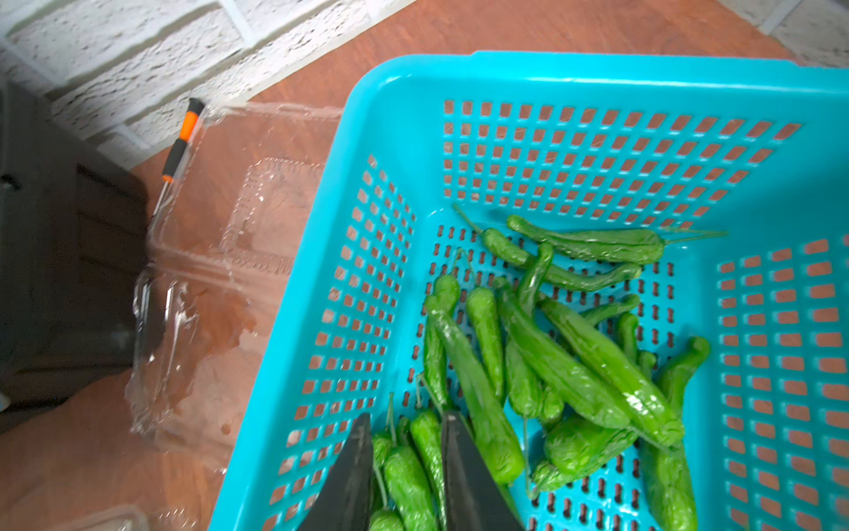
| the empty container at (239, 257) from gripper fingertips | 24.0 cm |
